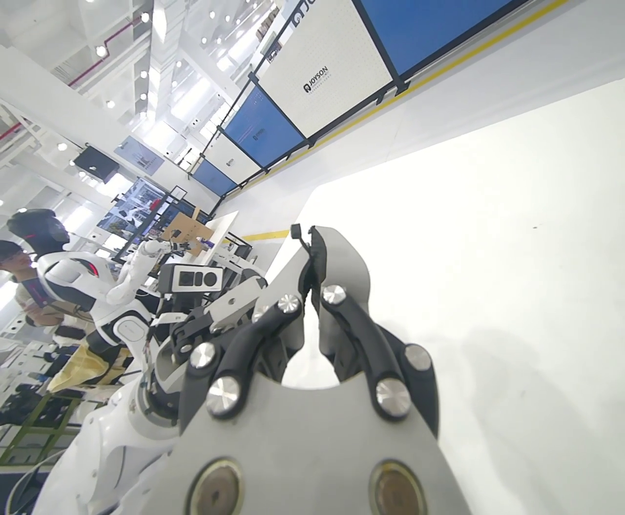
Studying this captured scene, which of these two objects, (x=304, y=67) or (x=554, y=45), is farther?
(x=304, y=67)

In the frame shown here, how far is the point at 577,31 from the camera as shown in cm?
130.2

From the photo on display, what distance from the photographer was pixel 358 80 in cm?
256.8

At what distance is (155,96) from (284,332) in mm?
6415

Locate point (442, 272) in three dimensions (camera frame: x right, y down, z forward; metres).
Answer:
(0.162, 0.044, 0.306)

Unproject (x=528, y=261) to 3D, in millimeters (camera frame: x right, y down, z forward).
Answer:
(228, 23, 247)

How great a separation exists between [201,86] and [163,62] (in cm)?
68.8

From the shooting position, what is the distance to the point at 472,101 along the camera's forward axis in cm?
160.3

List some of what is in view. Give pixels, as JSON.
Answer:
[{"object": "thin black plastic zip tie", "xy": [296, 231]}]

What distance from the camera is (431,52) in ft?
7.11

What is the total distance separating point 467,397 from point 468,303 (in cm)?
9.9

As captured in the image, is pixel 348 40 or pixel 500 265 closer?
pixel 500 265

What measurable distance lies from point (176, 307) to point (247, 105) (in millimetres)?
3902

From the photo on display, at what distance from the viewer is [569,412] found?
176 mm

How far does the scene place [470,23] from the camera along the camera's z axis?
1916mm

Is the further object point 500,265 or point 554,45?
point 554,45

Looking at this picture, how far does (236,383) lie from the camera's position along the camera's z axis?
0.06 m

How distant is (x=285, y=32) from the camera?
2522mm
